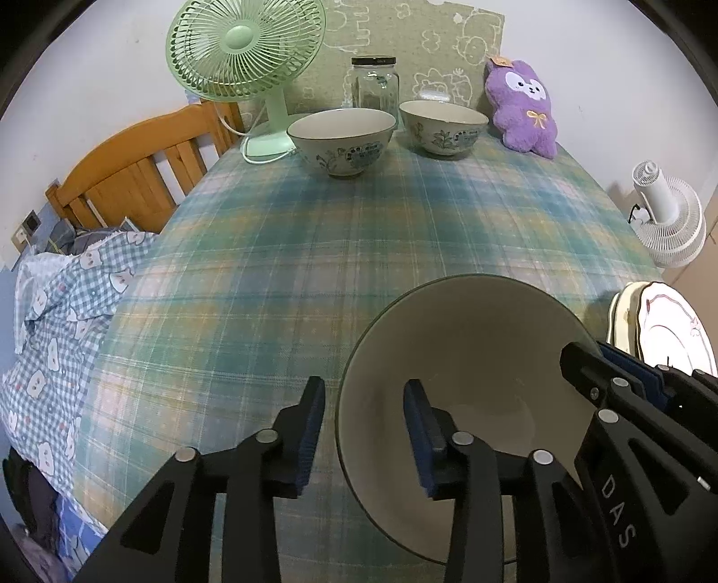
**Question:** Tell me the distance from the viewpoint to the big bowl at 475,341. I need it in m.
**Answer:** 0.135 m

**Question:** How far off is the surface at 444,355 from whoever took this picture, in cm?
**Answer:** 13.7 cm

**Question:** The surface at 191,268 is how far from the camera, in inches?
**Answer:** 9.5 in

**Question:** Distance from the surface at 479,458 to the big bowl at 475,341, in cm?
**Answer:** 8.0 cm

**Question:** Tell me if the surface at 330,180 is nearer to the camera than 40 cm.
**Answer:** yes

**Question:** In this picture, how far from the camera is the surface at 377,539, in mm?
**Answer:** 120 mm

